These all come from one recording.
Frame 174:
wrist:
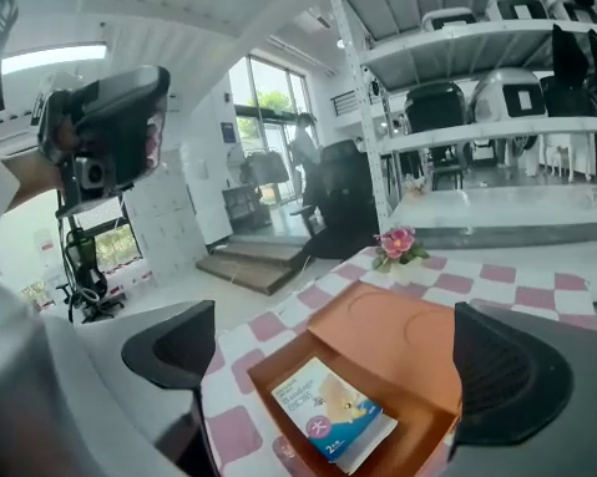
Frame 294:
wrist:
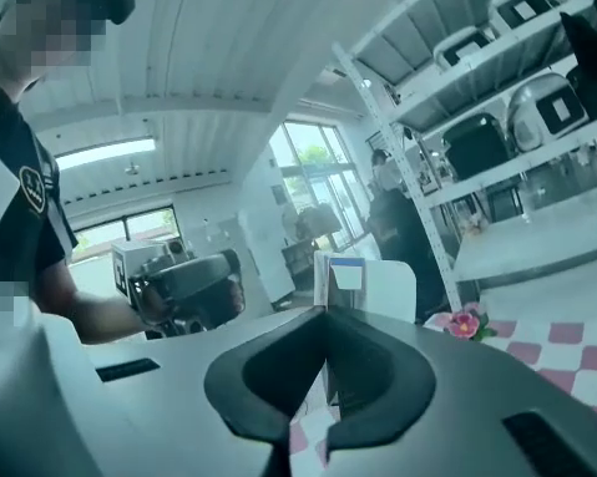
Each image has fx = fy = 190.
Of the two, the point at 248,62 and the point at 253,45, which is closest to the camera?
point at 253,45
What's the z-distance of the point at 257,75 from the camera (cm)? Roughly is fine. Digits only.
163
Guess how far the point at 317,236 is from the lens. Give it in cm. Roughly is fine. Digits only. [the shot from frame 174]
150
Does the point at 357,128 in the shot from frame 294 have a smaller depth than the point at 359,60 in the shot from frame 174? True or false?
False.
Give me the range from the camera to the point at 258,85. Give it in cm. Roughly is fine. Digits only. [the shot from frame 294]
177
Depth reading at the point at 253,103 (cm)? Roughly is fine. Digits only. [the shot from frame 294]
198
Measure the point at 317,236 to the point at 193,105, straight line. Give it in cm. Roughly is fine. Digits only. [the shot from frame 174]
315
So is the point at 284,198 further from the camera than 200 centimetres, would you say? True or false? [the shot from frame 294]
True.
